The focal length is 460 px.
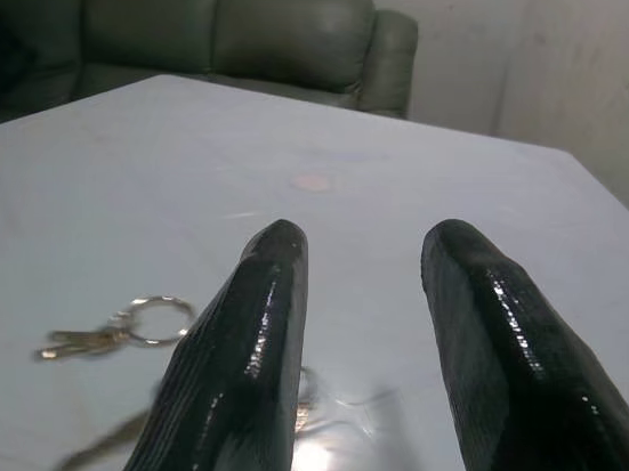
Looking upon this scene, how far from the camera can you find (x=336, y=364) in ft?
0.896

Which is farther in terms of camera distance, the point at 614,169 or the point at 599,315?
the point at 614,169

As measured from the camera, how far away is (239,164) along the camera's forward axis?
0.535m

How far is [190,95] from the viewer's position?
2.807ft

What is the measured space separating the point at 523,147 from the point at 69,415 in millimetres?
790

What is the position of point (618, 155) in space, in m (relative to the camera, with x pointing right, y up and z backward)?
(0.548, 0.144, -0.812)

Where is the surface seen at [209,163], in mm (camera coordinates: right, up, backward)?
(-119, 82, -523)

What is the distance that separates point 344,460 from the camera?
0.725 ft

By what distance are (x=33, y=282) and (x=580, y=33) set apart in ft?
3.722

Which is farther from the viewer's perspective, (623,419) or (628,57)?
(628,57)

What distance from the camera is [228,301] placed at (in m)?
0.068

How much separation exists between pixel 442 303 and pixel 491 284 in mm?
19

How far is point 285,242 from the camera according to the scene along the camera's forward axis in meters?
0.086

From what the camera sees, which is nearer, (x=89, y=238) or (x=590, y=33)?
(x=89, y=238)

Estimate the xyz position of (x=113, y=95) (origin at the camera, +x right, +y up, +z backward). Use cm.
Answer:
(-35.8, 25.1, -82.1)

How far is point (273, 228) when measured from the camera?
0.314 ft

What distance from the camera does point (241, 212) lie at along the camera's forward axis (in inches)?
16.98

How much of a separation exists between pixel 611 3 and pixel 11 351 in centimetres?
110.8

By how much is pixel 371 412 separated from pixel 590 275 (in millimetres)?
278

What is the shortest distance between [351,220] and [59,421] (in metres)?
0.286

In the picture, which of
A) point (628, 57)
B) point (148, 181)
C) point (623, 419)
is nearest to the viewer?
point (623, 419)

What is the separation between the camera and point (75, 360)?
25.8 cm

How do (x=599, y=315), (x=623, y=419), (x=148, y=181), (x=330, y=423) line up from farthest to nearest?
(x=148, y=181) → (x=599, y=315) → (x=330, y=423) → (x=623, y=419)
